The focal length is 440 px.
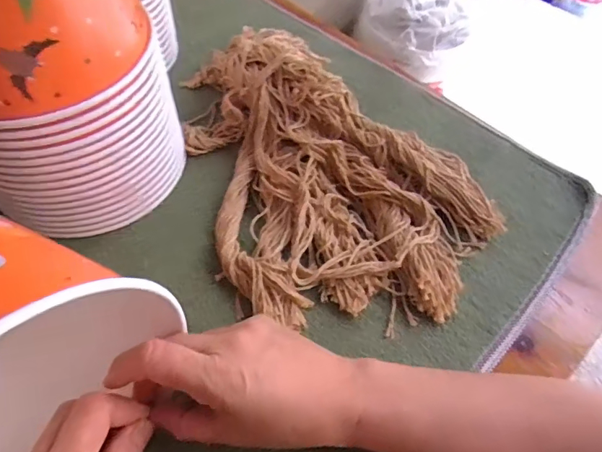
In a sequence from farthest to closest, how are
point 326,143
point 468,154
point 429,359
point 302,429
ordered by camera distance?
point 468,154
point 326,143
point 429,359
point 302,429

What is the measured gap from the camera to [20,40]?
23.5 cm

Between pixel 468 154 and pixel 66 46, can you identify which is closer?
pixel 66 46

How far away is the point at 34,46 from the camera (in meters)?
0.240

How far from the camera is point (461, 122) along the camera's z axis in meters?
0.458

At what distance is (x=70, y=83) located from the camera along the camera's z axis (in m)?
0.264

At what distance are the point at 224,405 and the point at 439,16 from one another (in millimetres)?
1141

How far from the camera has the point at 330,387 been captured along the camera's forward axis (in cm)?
25.5

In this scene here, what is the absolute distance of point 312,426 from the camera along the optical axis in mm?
245

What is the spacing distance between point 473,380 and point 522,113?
5.203 feet

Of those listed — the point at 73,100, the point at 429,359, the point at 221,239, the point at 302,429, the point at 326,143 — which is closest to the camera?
the point at 302,429

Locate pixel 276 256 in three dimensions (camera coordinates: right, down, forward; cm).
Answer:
(-2.0, 2.4, 35.0)

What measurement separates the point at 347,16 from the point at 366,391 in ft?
4.359

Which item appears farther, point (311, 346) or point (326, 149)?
point (326, 149)

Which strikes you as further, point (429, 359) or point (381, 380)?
point (429, 359)

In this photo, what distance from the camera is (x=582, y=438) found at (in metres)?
0.261

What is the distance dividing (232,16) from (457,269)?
2.197 ft

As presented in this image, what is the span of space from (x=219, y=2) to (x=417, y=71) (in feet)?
1.800

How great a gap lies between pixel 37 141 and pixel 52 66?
2.47 inches

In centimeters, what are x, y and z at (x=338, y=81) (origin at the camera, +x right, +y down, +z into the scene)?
(3.3, -13.0, 39.7)

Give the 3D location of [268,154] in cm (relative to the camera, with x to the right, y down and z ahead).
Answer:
(-2.9, -6.3, 39.3)

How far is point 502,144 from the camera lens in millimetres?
443

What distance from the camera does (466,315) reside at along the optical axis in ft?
1.099
